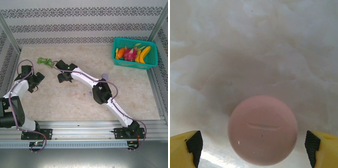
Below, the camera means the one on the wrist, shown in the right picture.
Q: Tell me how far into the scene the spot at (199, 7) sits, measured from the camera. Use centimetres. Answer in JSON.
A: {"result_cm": 11.2}
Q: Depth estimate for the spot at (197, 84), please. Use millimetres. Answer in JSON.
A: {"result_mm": 113}
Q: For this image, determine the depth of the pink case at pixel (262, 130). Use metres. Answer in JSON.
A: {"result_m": 0.090}
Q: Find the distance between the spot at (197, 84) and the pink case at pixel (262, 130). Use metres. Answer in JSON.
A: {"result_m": 0.065}
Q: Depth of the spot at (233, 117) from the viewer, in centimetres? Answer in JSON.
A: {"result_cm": 9.7}
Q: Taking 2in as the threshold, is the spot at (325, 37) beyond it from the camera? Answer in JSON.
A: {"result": true}
